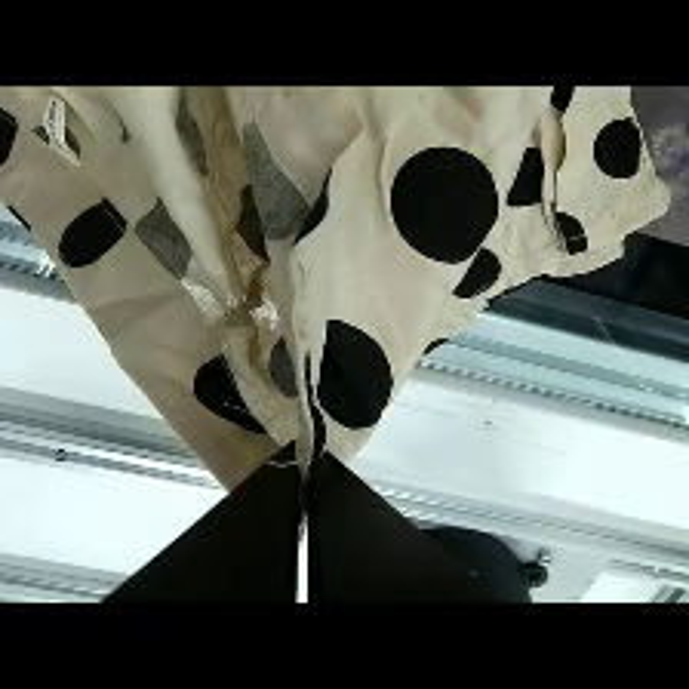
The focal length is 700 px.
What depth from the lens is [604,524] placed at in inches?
16.98

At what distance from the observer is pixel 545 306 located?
345 mm

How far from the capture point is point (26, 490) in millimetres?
420

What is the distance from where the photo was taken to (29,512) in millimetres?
430

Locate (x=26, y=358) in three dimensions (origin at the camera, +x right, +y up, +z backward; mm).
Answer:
(-142, 13, -367)

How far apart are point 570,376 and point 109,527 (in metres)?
0.284

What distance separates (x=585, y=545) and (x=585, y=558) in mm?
12

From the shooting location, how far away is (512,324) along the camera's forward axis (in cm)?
35.0

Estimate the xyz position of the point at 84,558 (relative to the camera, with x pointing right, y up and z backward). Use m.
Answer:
(-0.138, -0.113, -0.454)

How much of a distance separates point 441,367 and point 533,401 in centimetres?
5.5

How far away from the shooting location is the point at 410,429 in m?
0.390

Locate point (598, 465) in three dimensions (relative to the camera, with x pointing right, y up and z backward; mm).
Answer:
(171, -48, -404)

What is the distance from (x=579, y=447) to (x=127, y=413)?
253mm

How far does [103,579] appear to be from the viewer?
0.465 m

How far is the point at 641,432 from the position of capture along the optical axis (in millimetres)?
389

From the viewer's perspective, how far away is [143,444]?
1.310 ft

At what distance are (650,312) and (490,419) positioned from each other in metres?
0.095
